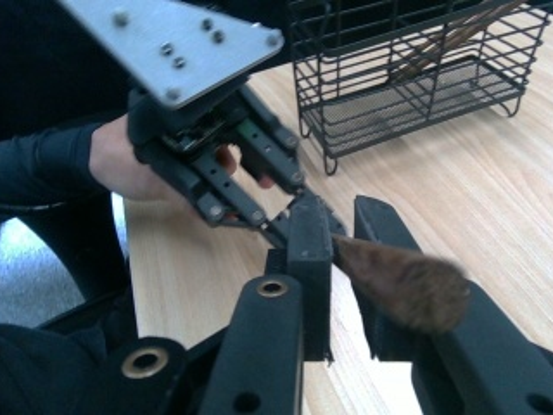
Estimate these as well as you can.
Q: At what distance from the camera does the surface at (211, 308) appear? Give it in inches. Digits only.
A: 10.6
Q: Of the surface at (443, 249) and the surface at (522, 388), which lies nearer to the camera?
A: surface at (522, 388)
Q: Range to the surface at (519, 365)? Give it in inches. Digits only.
A: 2.0
Q: which one closer to camera, the surface at (534, 227) or the surface at (156, 134)?
A: surface at (156, 134)
Q: Quick one: depth of the surface at (348, 220)? Give it in inches. Digits only.
A: 12.0
Q: Could you tell me how far apart the surface at (522, 388) and the surface at (211, 308) really are? Give it in inches. Digits only.
A: 9.5
